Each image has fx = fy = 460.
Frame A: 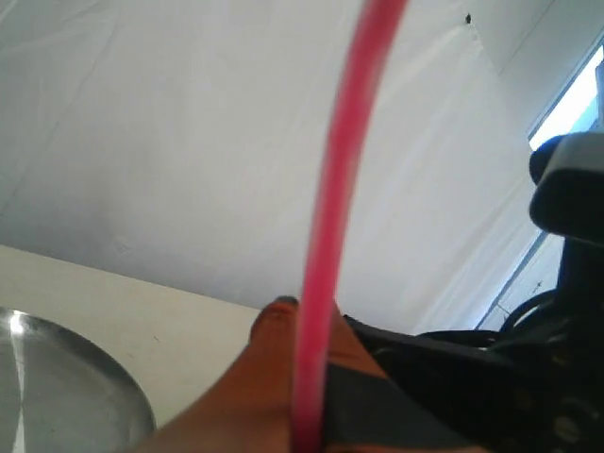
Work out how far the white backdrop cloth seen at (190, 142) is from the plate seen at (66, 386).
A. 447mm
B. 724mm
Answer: A.
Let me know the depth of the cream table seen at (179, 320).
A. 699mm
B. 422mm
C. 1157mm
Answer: A.
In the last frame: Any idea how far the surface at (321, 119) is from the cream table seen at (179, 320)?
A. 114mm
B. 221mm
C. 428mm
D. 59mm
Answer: C.
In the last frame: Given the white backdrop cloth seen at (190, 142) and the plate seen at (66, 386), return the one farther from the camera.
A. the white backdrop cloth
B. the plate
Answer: A.
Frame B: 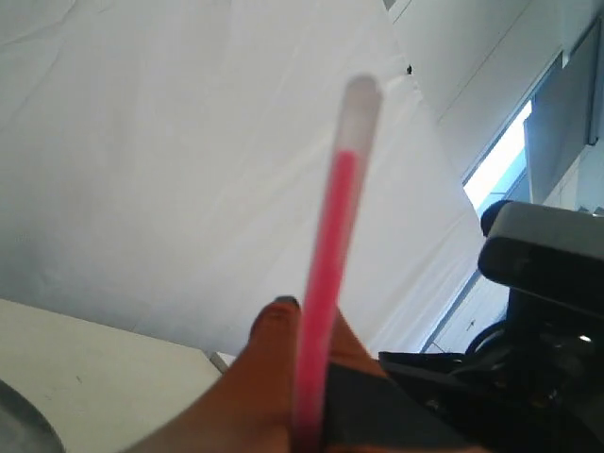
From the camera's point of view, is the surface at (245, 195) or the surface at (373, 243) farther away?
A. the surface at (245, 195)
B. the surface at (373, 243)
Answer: B.
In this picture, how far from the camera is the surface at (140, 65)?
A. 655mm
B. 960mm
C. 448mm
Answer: A.
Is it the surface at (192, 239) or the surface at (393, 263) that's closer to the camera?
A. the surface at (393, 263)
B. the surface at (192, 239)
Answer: B.
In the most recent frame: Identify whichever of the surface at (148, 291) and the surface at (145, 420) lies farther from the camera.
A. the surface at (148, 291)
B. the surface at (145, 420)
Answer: A.
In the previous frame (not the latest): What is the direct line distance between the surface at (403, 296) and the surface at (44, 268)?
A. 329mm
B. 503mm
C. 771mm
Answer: C.
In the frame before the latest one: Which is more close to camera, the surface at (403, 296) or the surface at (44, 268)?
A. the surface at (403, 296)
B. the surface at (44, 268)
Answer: B.
